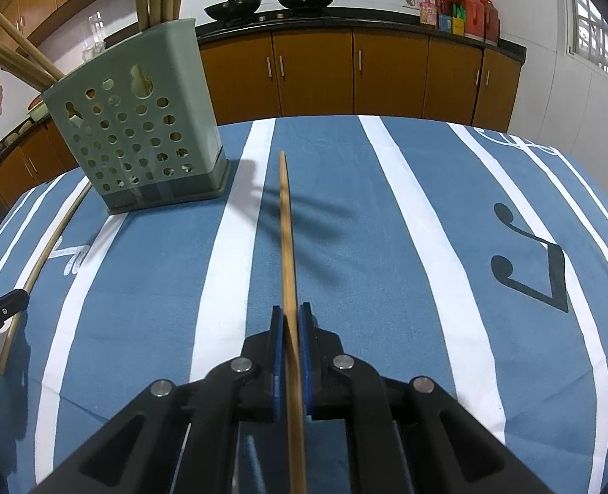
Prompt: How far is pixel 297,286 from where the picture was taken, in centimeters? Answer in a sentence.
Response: The distance from the camera to pixel 297,286 is 14.3 cm.

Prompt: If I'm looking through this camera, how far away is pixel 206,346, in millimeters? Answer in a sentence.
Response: Measured from the camera, pixel 206,346 is 121 mm away.

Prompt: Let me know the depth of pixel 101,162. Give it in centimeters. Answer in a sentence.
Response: Pixel 101,162 has a depth from the camera of 16.0 cm.

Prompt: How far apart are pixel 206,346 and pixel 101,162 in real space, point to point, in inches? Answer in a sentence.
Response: Pixel 101,162 lies at a distance from pixel 206,346 of about 6.9 in.

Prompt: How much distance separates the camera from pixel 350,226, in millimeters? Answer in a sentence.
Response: The camera sees pixel 350,226 at a depth of 171 mm.

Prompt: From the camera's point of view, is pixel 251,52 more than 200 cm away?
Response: no

